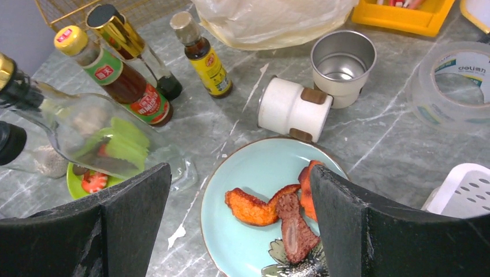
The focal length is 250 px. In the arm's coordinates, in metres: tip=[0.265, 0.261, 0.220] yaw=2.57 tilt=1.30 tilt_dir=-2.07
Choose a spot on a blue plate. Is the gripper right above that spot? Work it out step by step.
Blue plate: at (254, 167)
Going straight down, the gripper lands at: (281, 210)
Error right in the picture: about -0.038 m
Error up in the picture: about 0.062 m
Picture right, in the arm's axes = (cos(yaw), sin(yaw)) = (cos(2.57), sin(2.57)) = (-0.841, 0.541)
Picture up, in the arm's axes = (-sin(yaw), cos(yaw)) = (-0.541, -0.841)
Move = error right * picture right + error up * picture up = -0.038 * (-0.841, 0.541) + 0.062 * (-0.541, -0.841) = (-0.002, -0.073) m
Target = tip + move = (0.265, 0.261) + (-0.002, -0.073) = (0.263, 0.188) m
Length of the move = sqrt((-0.002)^2 + (-0.073)^2) = 0.073 m
Lined up (within 0.02 m)? 0.073 >= 0.02, so no
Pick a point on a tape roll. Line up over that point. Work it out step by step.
Tape roll: at (456, 86)
Going straight down, the gripper lands at: (281, 210)
Error right in the picture: about 0.248 m
Error up in the picture: about 0.161 m
Picture right, in the arm's axes = (cos(yaw), sin(yaw)) = (cos(2.57), sin(2.57)) = (-0.841, 0.541)
Picture up, in the arm's axes = (-sin(yaw), cos(yaw)) = (-0.541, -0.841)
Move = error right * picture right + error up * picture up = 0.248 * (-0.841, 0.541) + 0.161 * (-0.541, -0.841) = (-0.296, -0.001) m
Target = tip + move = (0.265, 0.261) + (-0.296, -0.001) = (-0.031, 0.260) m
Length of the move = sqrt((-0.296)^2 + (-0.001)^2) = 0.296 m
Lined up already (within 0.02 m)? 0.296 >= 0.02, so no
